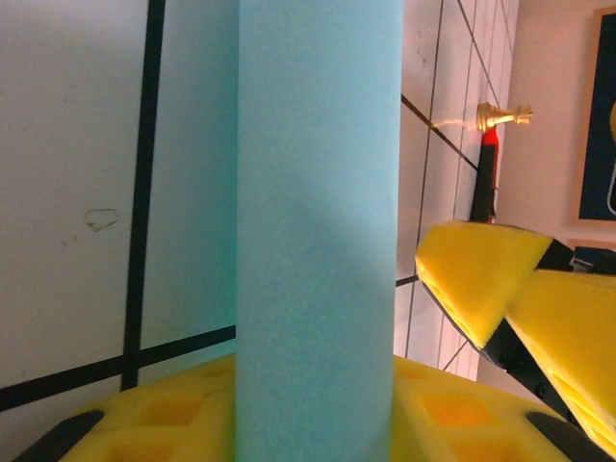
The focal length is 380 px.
If you measured straight from point column 412, row 281 to point column 571, row 430 with a ruler, what would you get?
A string stretched from point column 412, row 281 to point column 571, row 430 would measure 18.9cm.

Guess how far point column 280, row 202 is from the lens.
The distance between the lens and point column 280, row 202 is 6.3cm.

what is distance of point column 467, row 243 to the camera
Point column 467, row 243 is at a depth of 15.6cm.

Compute the depth of point column 396, row 203 in camera coordinates.
The z-distance from the camera to point column 396, row 203 is 6.9cm.

